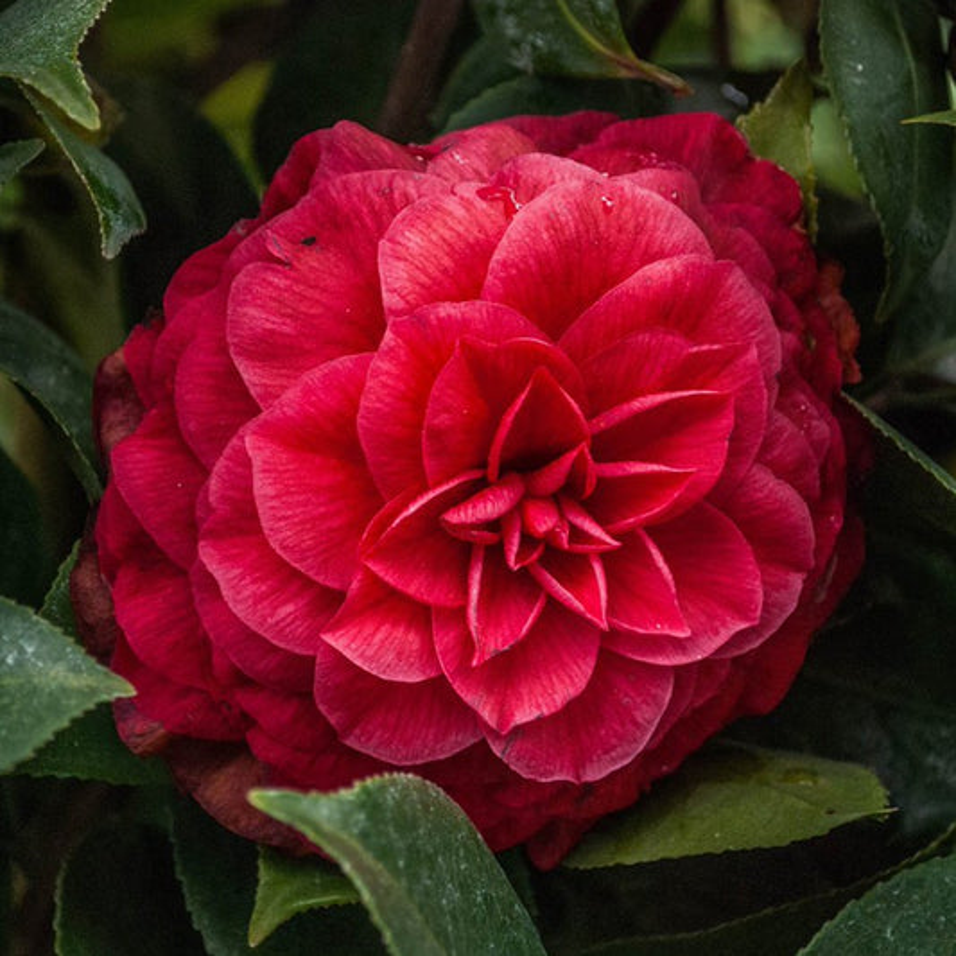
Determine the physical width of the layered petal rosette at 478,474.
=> ~99mm
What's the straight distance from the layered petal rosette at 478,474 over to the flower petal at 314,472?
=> ~19mm
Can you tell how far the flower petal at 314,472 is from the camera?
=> ~274mm
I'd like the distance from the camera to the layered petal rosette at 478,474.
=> ~277mm
